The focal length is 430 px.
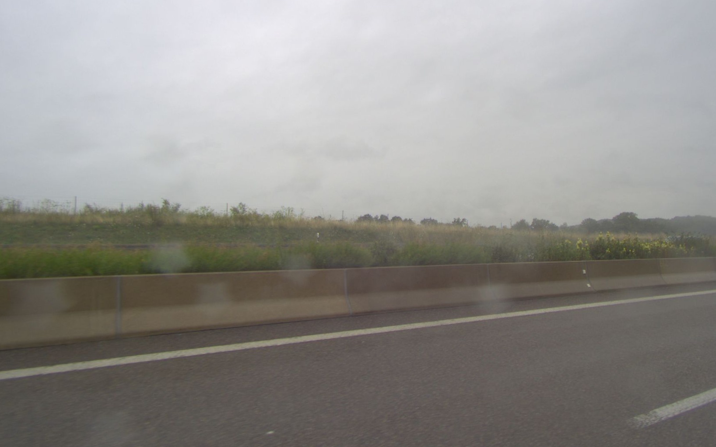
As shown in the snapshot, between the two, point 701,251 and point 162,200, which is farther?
point 162,200

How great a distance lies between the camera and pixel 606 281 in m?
11.3

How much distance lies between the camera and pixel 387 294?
320 inches

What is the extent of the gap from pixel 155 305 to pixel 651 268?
1344 cm

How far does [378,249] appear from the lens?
29.2 ft

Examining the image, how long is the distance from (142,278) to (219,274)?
107 centimetres

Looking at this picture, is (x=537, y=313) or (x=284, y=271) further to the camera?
(x=537, y=313)

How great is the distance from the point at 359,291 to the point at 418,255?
1641 mm

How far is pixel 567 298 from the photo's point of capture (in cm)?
998

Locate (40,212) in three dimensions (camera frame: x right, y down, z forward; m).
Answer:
(-18.87, -0.64, 26.28)

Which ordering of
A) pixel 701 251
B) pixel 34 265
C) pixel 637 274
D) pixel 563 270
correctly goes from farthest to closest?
1. pixel 701 251
2. pixel 637 274
3. pixel 563 270
4. pixel 34 265

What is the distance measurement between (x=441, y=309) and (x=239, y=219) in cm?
2356

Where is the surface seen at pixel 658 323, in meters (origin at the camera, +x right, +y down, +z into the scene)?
(5.22, 1.67, 7.29)

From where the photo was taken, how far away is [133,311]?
20.0 ft

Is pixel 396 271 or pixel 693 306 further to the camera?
pixel 693 306

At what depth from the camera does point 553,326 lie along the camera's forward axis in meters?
6.94

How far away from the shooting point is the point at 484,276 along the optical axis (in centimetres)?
931

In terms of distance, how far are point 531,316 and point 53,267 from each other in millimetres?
7725

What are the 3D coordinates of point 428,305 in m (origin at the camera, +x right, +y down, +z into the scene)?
(1.38, 1.53, 8.36)

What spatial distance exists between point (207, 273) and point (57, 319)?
1.96m

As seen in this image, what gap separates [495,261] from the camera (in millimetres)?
10273

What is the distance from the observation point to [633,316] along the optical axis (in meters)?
7.61

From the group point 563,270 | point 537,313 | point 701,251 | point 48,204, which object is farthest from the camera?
point 48,204
